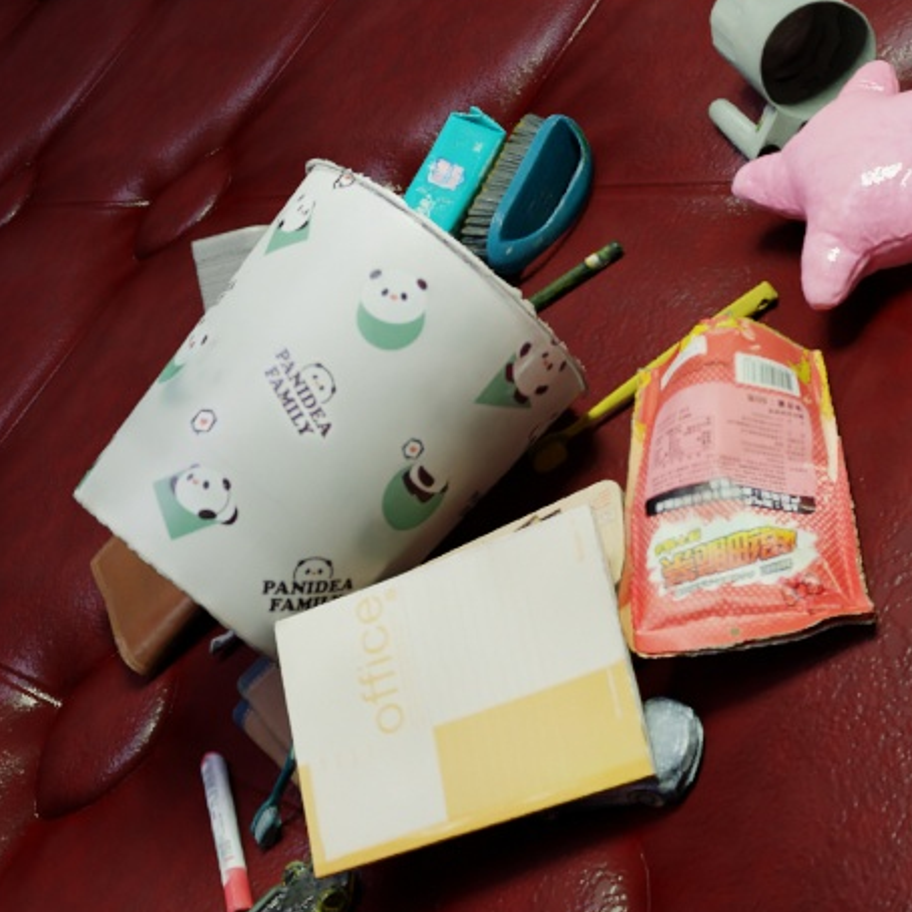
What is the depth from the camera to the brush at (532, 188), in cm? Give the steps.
Opposite edges: (576, 122), (492, 269)
True span across the line of sight ≈ 12.6 cm
Span in the image = √((576 − 492)² + (269 − 122)²) = 169 px
Focal length ≈ 1840 px
Depth = focal length × true span / span in the image = 1840 × 12.6 / 169 = 137.2 cm
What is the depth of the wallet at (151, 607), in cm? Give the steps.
Opposite edges: (90, 562), (181, 637)
True span across the line of sight ≈ 8.6 cm
Span in the image = √((181 − 90)² + (637 − 562)²) = 118 px
Depth = focal length × true span / span in the image = 1840 × 8.6 / 118 = 134.1 cm
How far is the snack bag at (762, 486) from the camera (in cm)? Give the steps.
Opposite edges: (747, 319), (747, 647)
True span across the line of sight ≈ 17.7 cm
Span in the image = 647 − 319 = 328 px
Depth = focal length × true span / span in the image = 1840 × 17.7 / 328 = 99.3 cm
